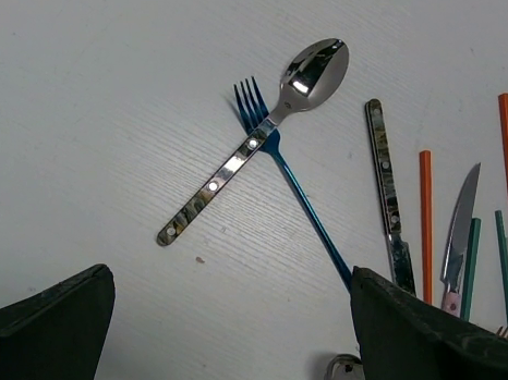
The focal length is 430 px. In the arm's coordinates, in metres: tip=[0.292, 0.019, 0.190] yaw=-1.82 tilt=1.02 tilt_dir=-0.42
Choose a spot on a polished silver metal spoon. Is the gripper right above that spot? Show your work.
Polished silver metal spoon: at (345, 376)
Spot straight below the gripper: (178, 276)
Gap right in the picture ≈ 0.124 m
Gap up in the picture ≈ -0.076 m
Picture right, in the arm's axes = (cos(yaw), sin(yaw)) = (cos(-1.82), sin(-1.82)) = (-0.247, -0.969)
Picture up, in the arm's axes = (-sin(yaw), cos(yaw)) = (0.969, -0.247)
Move = gap right × picture right + gap up × picture up = 0.124 × (-0.247, -0.969) + (-0.076) × (0.969, -0.247) = (-0.104, -0.101) m
Target = tip + move = (0.292, 0.019) + (-0.104, -0.101) = (0.188, -0.082) m
Length of the move = √((-0.104)² + (-0.101)²) = 0.145 m
Lined up (within 0.02 m)? 0.145 ≥ 0.02, so no
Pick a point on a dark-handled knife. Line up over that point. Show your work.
Dark-handled knife: at (400, 260)
Spot straight below the gripper: (178, 276)
Gap right in the picture ≈ 0.185 m
Gap up in the picture ≈ 0.013 m
Picture right, in the arm's axes = (cos(yaw), sin(yaw)) = (cos(-1.82), sin(-1.82)) = (-0.247, -0.969)
Picture up, in the arm's axes = (-sin(yaw), cos(yaw)) = (0.969, -0.247)
Move = gap right × picture right + gap up × picture up = 0.185 × (-0.247, -0.969) + 0.013 × (0.969, -0.247) = (-0.033, -0.182) m
Target = tip + move = (0.292, 0.019) + (-0.033, -0.182) = (0.259, -0.163) m
Length of the move = √((-0.033)² + (-0.182)²) = 0.185 m
Lined up already (within 0.02 m)? 0.185 ≥ 0.02, so no
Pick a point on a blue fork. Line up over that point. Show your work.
Blue fork: at (252, 109)
Spot straight below the gripper: (178, 276)
Gap right in the picture ≈ 0.055 m
Gap up in the picture ≈ 0.133 m
Picture right, in the arm's axes = (cos(yaw), sin(yaw)) = (cos(-1.82), sin(-1.82)) = (-0.247, -0.969)
Picture up, in the arm's axes = (-sin(yaw), cos(yaw)) = (0.969, -0.247)
Move = gap right × picture right + gap up × picture up = 0.055 × (-0.247, -0.969) + 0.133 × (0.969, -0.247) = (0.115, -0.086) m
Target = tip + move = (0.292, 0.019) + (0.115, -0.086) = (0.407, -0.067) m
Length of the move = √(0.115² + (-0.086)²) = 0.144 m
Lined up already (within 0.02 m)? 0.144 ≥ 0.02, so no
